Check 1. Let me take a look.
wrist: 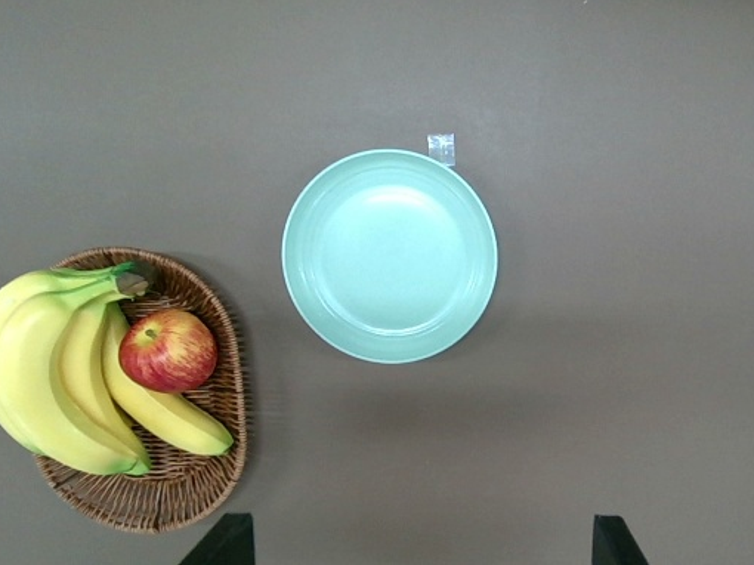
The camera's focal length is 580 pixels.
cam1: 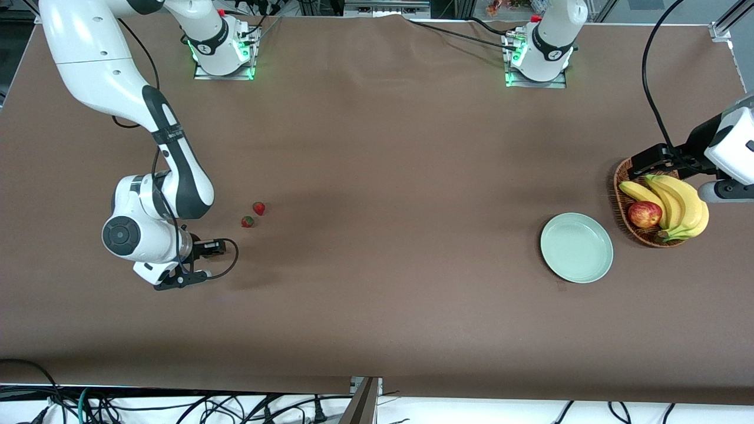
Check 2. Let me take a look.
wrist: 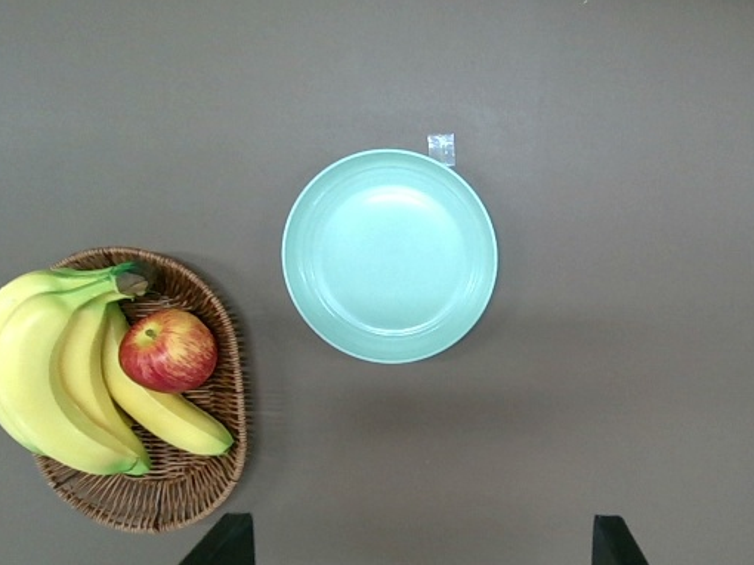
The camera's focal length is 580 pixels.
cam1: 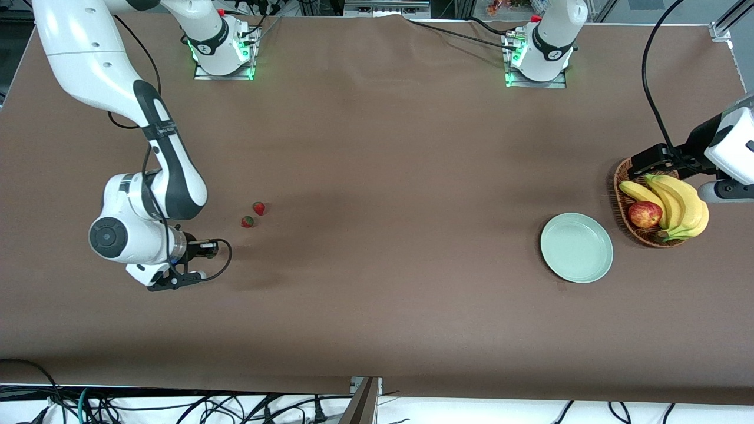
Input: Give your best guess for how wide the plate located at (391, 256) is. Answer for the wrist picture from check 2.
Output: Approximately 19.9 cm
